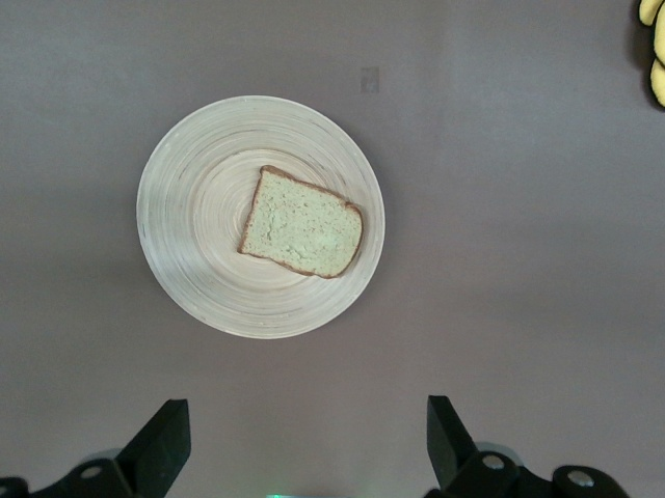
fingers to the plate at column 200, row 178 forward along the tool axis: 34.6 cm
end-effector offset to the bread at column 301, row 227: 3.2 cm left / 6.4 cm up / 34.5 cm forward
Cam-frame fingertip up/down to face the plate at column 200, row 178: up
the plate at column 200, row 178 L-R distance from jaws: 15.9 cm left
